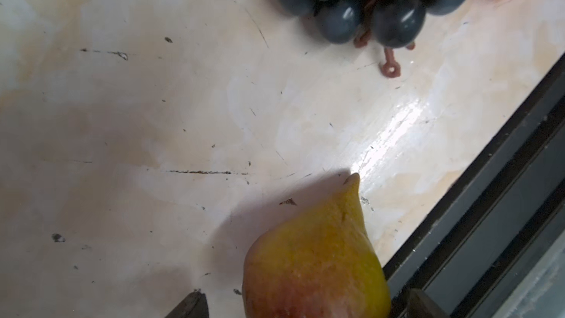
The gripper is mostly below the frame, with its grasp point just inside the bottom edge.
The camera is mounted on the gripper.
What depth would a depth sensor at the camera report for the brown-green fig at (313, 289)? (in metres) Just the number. 0.07
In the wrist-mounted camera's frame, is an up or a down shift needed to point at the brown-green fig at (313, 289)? up
